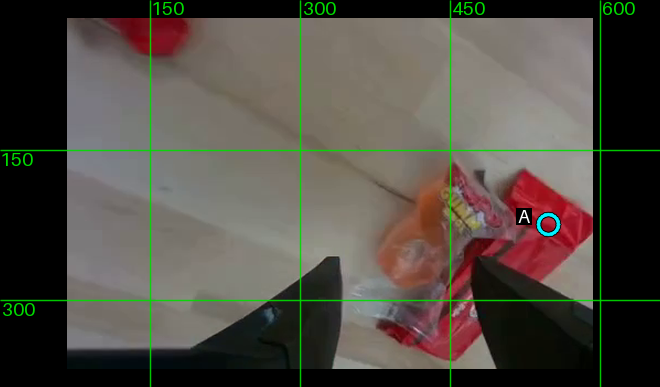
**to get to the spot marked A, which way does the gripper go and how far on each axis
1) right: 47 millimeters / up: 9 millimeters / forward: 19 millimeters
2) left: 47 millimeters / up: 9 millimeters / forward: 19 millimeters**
1)

